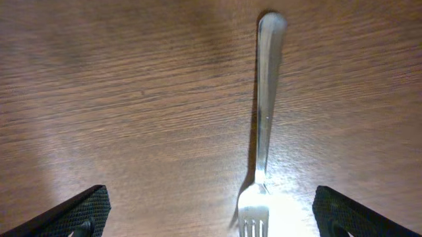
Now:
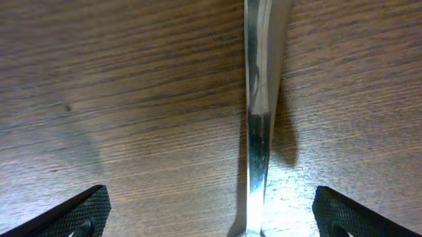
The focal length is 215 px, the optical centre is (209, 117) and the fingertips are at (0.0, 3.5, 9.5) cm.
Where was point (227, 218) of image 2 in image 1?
[240, 174]
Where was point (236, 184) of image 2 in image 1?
[248, 149]
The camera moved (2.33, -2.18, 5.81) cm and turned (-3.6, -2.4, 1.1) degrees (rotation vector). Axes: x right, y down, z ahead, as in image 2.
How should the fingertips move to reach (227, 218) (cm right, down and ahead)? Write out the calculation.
In image 1: (240, 174)
Lens distortion: small
Corrected for the turn = (240, 174) rotated by (3.6, 2.4, -1.1) degrees = (250, 159)
Disparity in y = 159 - 218 = -59 px
Pixels from centre = 159 - 117 = 42 px
Depth = (focal length × move down - pixels from centre × move ahead) / disparity = (215 × (-2.18) - 42 × 5.81) / (-59) = (-468.7 - 244.02) / (-59) = -712.72 / (-59) = 12.1 cm
Right of the camera = (x - centre x) × depth / focal length = (227 - 209) × 12.1 / 215 = 1.0 cm
Down from the camera = (y - centre y) × depth / focal length = (218 - 117) × 12.1 / 215 = 5.7 cm
Offset = (right, down, depth) - fingertips = (1.0, 5.7, 12.1) - (0.0, 3.5, 9.5) = (1.0, 2.2, 2.6) cm
Between the fingers? no
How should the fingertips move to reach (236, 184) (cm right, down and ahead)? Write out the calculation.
In image 1: (248, 149)
Lens distortion: small
Corrected for the turn = (248, 149) rotated by (3.6, 2.4, -1.1) degrees = (258, 135)
Disparity in y = 135 - 184 = -49 px
Pixels from centre = 135 - 117 = 18 px
Depth = (focal length × move down - pixels from centre × move ahead) / disparity = (215 × (-2.18) - 18 × 5.81) / (-49) = (-468.7 - 104.58) / (-49) = -573.28 / (-49) = 11.7 cm
Right of the camera = (x - centre x) × depth / focal length = (236 - 209) × 11.7 / 215 = 1.5 cm
Down from the camera = (y - centre y) × depth / focal length = (184 - 117) × 11.7 / 215 = 3.6 cm
Offset = (right, down, depth) - fingertips = (1.5, 3.6, 11.7) - (0.0, 3.5, 9.5) = (1.5, 0.1, 2.2) cm
Between the fingers? no
